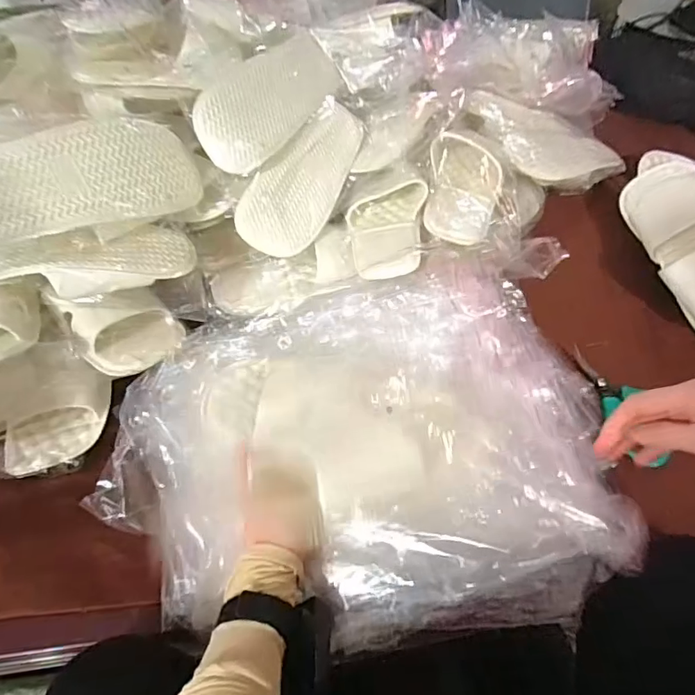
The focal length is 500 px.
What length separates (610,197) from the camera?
747 mm

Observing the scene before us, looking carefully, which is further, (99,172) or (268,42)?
(268,42)

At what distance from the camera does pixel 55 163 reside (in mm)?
500

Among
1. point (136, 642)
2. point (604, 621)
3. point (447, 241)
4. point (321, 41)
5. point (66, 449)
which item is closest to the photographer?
point (136, 642)

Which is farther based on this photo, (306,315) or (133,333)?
(306,315)

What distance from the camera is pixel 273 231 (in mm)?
593

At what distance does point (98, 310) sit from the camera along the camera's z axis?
1.762ft

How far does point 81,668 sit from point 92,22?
0.624 metres

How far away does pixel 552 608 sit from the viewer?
1.445 feet

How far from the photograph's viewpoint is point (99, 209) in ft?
1.717

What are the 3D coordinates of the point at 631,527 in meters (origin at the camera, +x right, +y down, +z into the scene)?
(0.225, 0.143, 0.393)

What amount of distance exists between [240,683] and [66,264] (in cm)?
40.4

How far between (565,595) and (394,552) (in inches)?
6.10

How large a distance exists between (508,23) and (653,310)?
2.481ft

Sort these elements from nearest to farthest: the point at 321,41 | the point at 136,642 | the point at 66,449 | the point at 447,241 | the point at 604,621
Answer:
the point at 136,642
the point at 604,621
the point at 66,449
the point at 447,241
the point at 321,41

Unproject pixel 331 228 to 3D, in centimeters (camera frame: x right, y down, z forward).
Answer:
(-2.0, -15.4, 64.3)

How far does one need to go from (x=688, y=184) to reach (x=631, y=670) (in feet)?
1.912

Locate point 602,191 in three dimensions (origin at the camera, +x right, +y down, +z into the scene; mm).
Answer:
(390, -239, 759)

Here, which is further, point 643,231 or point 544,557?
point 643,231

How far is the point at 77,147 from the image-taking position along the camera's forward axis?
1.685ft

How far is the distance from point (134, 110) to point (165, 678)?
59.6 centimetres

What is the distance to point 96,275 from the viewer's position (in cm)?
50.1

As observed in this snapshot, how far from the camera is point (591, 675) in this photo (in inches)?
17.96
